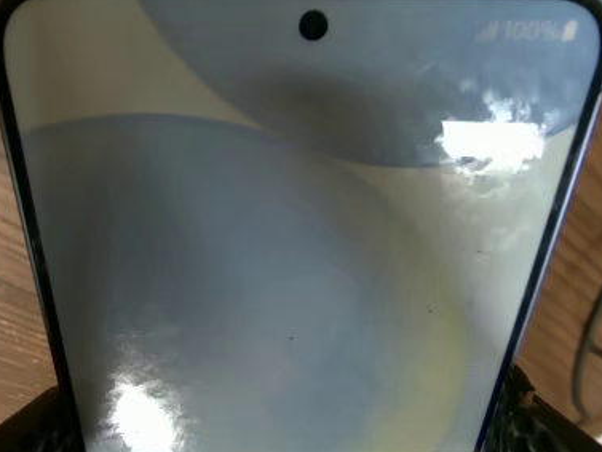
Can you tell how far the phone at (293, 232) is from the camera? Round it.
It's about 7 centimeters away.
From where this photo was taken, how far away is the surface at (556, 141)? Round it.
The surface at (556, 141) sits about 7 centimeters away.
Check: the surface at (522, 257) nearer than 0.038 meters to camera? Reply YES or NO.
NO
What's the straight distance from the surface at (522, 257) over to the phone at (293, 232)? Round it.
My estimate is 3 centimeters.
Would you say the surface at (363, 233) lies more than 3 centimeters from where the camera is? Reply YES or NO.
YES
